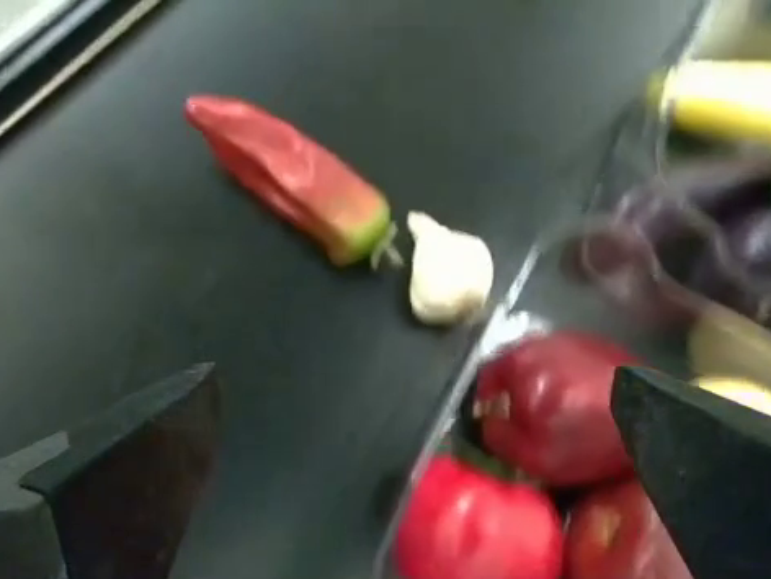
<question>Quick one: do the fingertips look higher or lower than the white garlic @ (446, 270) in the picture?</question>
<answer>Lower.</answer>
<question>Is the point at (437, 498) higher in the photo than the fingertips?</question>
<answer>No.</answer>
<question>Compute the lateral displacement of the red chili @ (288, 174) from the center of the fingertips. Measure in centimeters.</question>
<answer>left by 5.6</answer>
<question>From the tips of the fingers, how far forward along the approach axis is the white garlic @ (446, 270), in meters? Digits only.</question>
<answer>0.156</answer>
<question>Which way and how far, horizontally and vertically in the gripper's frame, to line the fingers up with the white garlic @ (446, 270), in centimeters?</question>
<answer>right by 2.4, down by 2.1</answer>
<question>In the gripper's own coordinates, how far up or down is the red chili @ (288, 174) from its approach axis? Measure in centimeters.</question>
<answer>up by 2.3</answer>
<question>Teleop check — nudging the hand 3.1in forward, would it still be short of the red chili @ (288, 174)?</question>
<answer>Yes.</answer>
